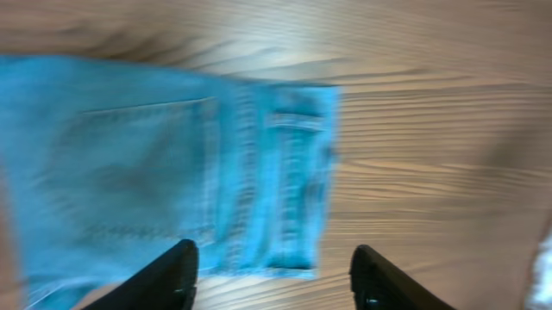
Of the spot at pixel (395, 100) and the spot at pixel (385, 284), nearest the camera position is the spot at pixel (385, 284).
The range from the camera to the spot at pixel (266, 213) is thirty-four centimetres.
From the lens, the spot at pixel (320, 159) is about thirty-four centimetres away.
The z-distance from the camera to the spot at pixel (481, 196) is forty-two centimetres.
